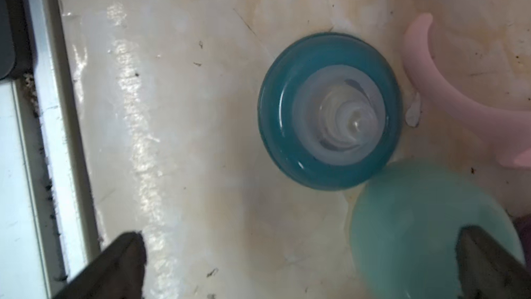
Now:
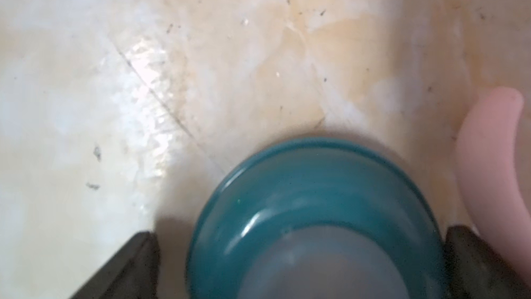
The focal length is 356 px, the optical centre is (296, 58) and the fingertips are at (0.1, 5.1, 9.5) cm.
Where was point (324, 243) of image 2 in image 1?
[337, 72]
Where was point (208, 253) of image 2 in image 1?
[269, 99]
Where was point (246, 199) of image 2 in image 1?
[290, 62]
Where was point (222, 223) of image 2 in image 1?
[276, 79]
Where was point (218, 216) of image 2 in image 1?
[273, 77]
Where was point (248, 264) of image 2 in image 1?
[299, 86]
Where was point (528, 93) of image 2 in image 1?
[443, 16]
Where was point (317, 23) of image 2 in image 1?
out of view
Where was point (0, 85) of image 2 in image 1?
[144, 2]
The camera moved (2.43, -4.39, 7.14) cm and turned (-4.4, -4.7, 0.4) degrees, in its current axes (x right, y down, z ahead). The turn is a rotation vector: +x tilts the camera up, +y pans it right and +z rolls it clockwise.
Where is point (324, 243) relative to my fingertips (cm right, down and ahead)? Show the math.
Match in image 1: (337, 72)
Lens distortion: small
With the camera's turn undone = (337, 72) rotated by (4.4, 4.7, -0.4) degrees = (367, 44)
Shift in y = 44 − 243 = -199 px
Pixels from centre = 44 − 58 = -14 px
Depth = (focal length × move down − pixels from centre × move ahead) ÷ shift = (356 × (-4.39) − (-14) × 7.14) ÷ (-199) = (-1562.84 − (-99.96)) ÷ (-199) = -1462.88 ÷ (-199) = 7.4 cm
Right of the camera ≈ 0.6 cm
Down from the camera ≈ 3.6 cm
From the fingertips = (right, down, depth) − fingertips = (0.6, 3.6, 7.4) − (0.1, 5.1, 9.5) = (0.5, -1.5, -2.1) cm
Would closing now pinch that exact spot? no
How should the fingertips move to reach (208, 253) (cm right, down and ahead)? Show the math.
Match in image 1: (269, 99)
Lens distortion: small
With the camera's turn undone = (269, 99) rotated by (4.4, 4.7, -0.4) degrees = (299, 71)
Shift in y = 71 − 253 = -182 px
Pixels from centre = 71 − 58 = 13 px
Depth = (focal length × move down − pixels from centre × move ahead) ÷ shift = (356 × (-4.39) − 13 × 7.14) ÷ (-182) = (-1562.84 − 92.82) ÷ (-182) = -1655.66 ÷ (-182) = 9.1 cm
Right of the camera ≈ -2.2 cm
Down from the camera ≈ 4.6 cm
From the fingertips = (right, down, depth) − fingertips = (-2.2, 4.6, 9.1) − (0.1, 5.1, 9.5) = (-2.3, -0.5, -0.4) cm
Would closing now pinch that exact spot? maybe
